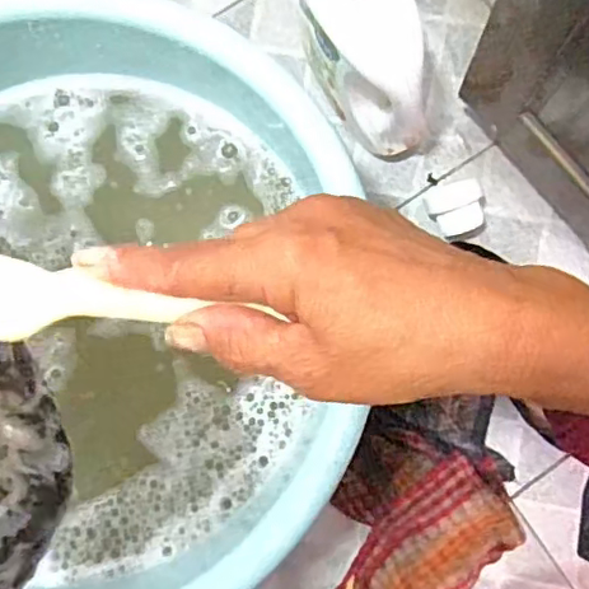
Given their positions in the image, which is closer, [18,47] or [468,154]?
[18,47]

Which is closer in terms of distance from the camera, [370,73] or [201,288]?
[201,288]

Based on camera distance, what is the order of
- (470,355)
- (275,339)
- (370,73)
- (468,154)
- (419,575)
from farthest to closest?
(468,154) > (419,575) > (370,73) > (275,339) > (470,355)

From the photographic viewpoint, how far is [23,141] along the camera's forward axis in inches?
22.60

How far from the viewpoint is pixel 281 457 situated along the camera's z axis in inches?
20.93

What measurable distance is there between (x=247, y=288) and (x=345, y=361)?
0.041 m

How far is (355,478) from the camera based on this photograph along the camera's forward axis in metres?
0.728

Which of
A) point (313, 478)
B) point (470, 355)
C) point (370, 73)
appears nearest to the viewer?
point (470, 355)

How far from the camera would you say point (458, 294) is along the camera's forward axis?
228 millimetres

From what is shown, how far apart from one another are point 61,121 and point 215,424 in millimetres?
268

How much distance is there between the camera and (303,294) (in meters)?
0.233

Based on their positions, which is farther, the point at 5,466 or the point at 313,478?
the point at 313,478

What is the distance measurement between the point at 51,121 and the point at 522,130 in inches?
16.63

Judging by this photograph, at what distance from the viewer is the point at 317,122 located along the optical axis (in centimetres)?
47.8

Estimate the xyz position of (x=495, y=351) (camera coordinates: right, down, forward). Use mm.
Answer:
(63, 18, 221)

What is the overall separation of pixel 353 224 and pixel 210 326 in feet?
0.204

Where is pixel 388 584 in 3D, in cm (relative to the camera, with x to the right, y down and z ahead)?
(9.1, 27.2, 70.4)

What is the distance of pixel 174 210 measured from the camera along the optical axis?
1.851ft

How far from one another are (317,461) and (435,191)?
363 mm

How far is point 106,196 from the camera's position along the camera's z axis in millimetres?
566

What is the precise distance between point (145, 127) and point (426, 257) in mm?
386

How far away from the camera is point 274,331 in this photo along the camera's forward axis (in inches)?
9.83

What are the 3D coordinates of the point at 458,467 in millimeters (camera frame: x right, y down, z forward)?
(159, 165, 700)
